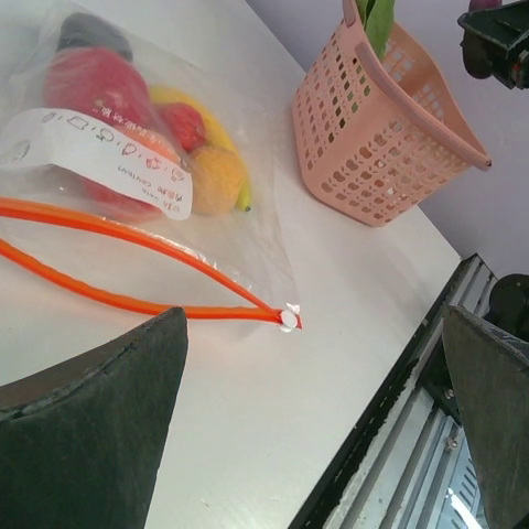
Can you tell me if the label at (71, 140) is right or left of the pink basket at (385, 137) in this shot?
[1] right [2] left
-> 2
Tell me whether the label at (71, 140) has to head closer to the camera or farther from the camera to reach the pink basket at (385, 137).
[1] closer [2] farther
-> 2
